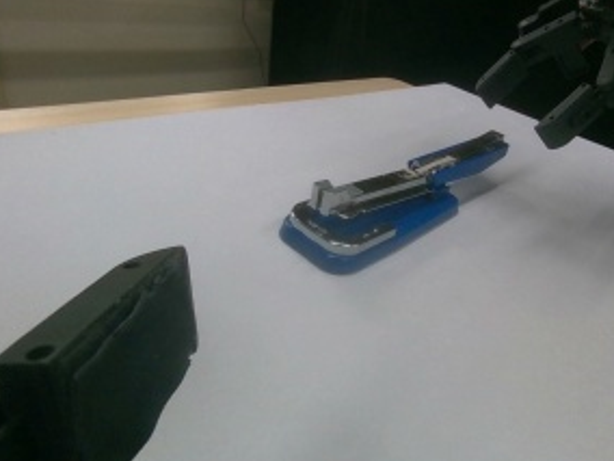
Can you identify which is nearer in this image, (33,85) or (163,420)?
(163,420)

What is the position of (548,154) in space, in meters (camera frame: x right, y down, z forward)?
(0.257, -0.081, 0.474)

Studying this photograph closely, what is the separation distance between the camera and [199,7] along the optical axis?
1.215 metres

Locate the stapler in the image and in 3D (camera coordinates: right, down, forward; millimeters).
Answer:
(383,206), at (48, -15, 287)

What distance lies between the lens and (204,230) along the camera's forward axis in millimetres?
282

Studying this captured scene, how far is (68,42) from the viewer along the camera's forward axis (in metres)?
1.102

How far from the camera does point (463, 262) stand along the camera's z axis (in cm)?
28.6

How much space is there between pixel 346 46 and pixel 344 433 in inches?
34.62

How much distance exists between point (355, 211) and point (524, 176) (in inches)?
9.06

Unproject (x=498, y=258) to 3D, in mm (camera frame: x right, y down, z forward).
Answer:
(126, 19, 296)

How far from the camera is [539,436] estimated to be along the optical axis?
0.606 ft

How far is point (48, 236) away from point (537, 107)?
71.2cm

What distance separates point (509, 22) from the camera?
2.409 feet

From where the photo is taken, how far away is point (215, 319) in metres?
0.224

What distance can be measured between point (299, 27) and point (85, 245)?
2.789 ft

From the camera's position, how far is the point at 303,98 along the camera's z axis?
52.4 centimetres

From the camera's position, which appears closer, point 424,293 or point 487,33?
point 424,293

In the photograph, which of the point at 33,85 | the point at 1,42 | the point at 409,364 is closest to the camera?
the point at 409,364
